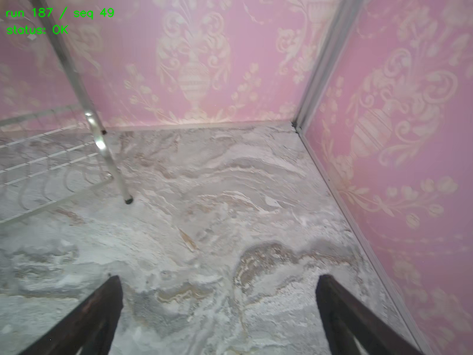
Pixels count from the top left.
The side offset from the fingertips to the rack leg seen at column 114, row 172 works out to 171 mm left.
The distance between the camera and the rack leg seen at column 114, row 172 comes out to 335 mm.
